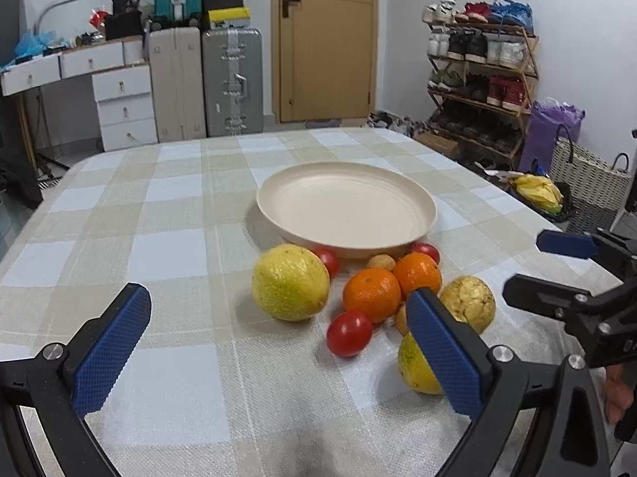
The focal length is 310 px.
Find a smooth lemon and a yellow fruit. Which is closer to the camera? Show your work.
Smooth lemon: at (290, 283), depth ≈ 18.6 cm
Yellow fruit: at (416, 366), depth ≈ 13.9 cm
Comparison: 13.9 < 18.6
Answer: yellow fruit
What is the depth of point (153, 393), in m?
0.15
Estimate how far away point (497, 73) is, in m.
1.24
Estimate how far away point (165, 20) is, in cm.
145.1
